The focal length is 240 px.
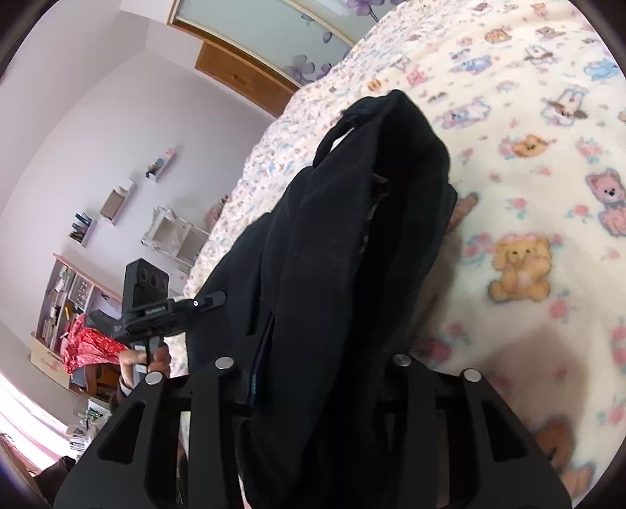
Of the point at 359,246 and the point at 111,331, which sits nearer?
the point at 359,246

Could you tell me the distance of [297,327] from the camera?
7.9cm

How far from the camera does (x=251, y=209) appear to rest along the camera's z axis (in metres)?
0.609

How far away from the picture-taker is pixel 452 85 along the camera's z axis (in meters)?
0.150

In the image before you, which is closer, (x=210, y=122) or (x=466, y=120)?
(x=466, y=120)

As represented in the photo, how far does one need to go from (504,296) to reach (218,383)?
0.364 ft

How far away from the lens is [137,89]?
1.908m

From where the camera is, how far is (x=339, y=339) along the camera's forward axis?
0.070 metres

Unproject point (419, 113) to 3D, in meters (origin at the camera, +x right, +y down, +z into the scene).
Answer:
(0.051, -0.067, 0.093)

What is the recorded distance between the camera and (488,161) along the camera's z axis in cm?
10.1

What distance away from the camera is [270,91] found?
2.611 m

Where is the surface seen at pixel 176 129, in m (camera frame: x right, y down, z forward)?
(-1.636, -1.509, 2.261)

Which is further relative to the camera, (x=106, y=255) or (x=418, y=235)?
(x=106, y=255)

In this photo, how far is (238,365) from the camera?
80mm

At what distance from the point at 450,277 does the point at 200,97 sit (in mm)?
3555

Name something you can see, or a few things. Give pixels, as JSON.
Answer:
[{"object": "pants", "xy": [352, 234]}, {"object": "blanket", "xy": [528, 195]}]

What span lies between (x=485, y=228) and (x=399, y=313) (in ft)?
0.194

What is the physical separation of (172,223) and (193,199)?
18.91 inches
